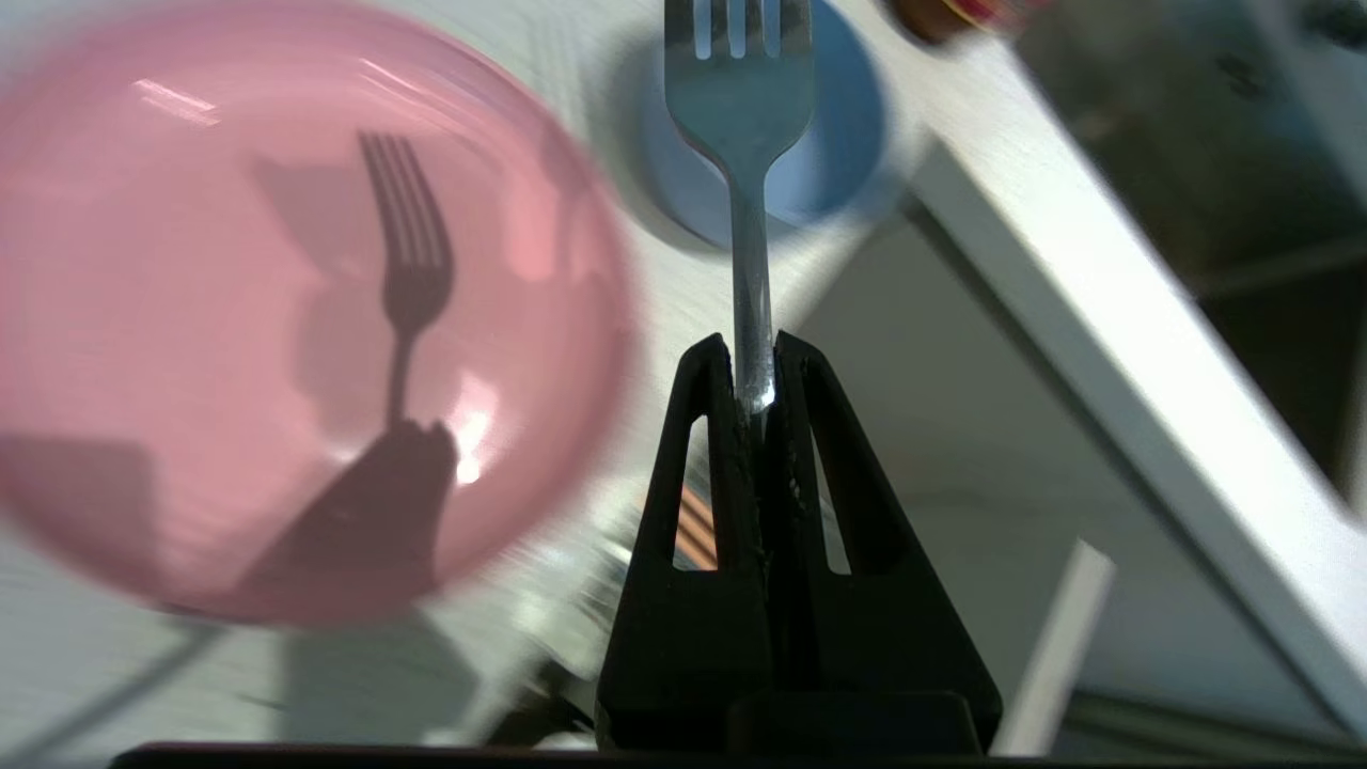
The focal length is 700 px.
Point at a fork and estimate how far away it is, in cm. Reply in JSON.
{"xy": [420, 270], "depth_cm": 25.2}
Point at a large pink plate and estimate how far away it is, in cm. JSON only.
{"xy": [197, 338], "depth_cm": 21.8}
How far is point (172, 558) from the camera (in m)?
0.194
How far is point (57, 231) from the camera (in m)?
0.202
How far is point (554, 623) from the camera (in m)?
0.254
